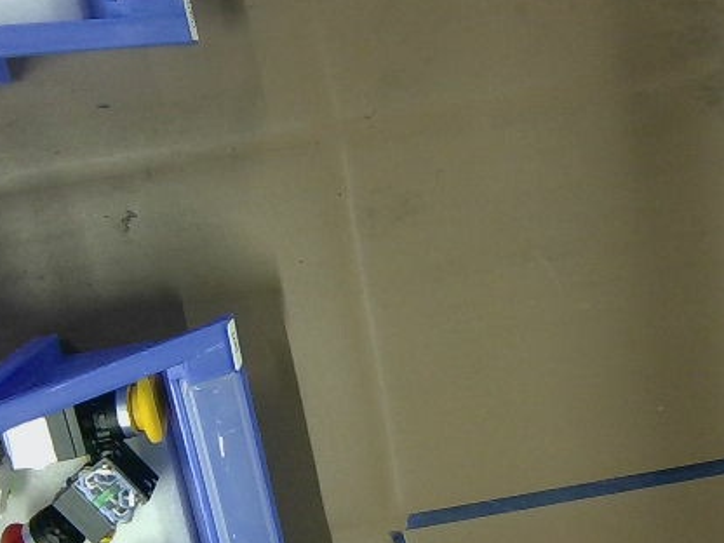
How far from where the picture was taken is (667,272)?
454mm

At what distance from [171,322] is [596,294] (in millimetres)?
240

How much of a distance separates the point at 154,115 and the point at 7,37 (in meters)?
0.112

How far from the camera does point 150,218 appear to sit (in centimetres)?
43.9

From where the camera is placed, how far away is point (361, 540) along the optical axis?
1.581ft

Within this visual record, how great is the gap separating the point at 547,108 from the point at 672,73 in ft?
0.229

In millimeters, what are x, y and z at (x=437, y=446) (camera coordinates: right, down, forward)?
(45, 103, 471)

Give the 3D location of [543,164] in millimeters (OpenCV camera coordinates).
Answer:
(99, -58, 439)

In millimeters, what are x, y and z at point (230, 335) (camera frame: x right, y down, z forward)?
(-65, 31, 397)

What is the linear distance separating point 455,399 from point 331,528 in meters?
0.109

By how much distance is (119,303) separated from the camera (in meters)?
0.448

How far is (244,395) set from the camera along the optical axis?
407 millimetres

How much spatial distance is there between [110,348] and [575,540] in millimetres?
299

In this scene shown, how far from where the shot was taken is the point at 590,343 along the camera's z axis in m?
0.461

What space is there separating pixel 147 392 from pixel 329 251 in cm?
12.2

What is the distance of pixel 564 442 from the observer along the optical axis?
1.554 feet

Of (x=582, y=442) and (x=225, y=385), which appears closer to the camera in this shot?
(x=225, y=385)

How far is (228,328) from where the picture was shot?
1.298 ft

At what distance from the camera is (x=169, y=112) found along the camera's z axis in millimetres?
428
